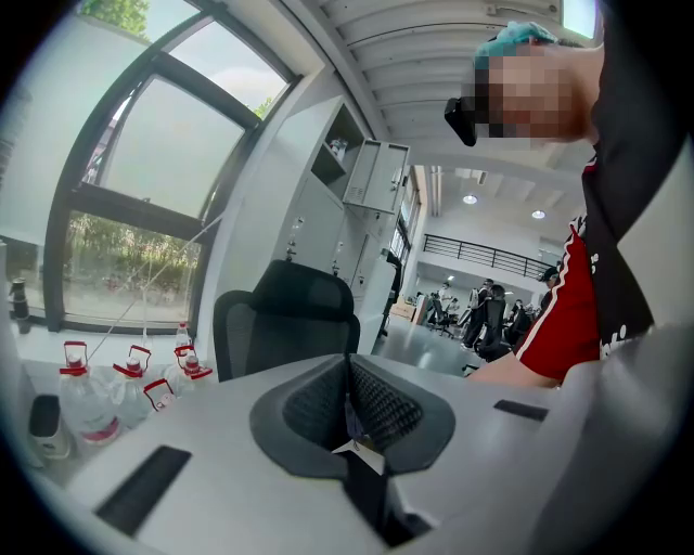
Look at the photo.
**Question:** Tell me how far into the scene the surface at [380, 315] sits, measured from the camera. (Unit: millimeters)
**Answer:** It's roughly 1605 millimeters from the lens.

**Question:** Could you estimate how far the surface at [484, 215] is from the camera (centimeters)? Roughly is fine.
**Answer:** Roughly 470 centimeters from the viewpoint.

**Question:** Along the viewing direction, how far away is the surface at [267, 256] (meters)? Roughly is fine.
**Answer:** Approximately 0.53 meters.

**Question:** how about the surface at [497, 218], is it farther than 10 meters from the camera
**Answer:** nope

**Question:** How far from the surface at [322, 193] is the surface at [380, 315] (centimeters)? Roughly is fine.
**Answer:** They're about 130 centimeters apart.

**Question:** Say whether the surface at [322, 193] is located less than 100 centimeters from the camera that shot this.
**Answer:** yep

